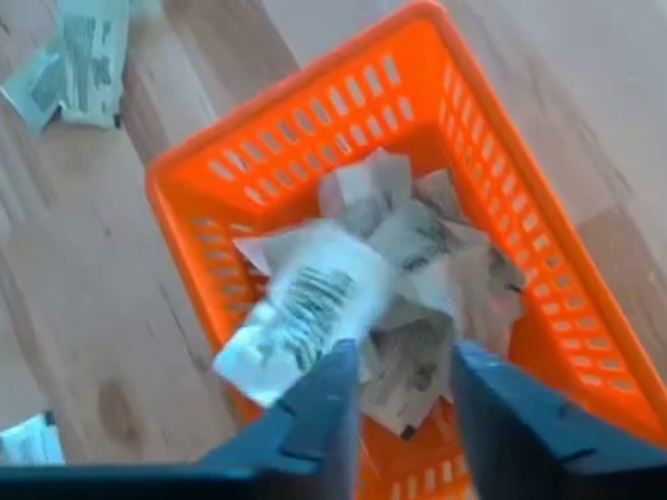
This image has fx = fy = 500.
Q: Do I correct left or right to get aligned with the blurred packet at pixel 303,309? Reply in plain English.
A: My answer: left.
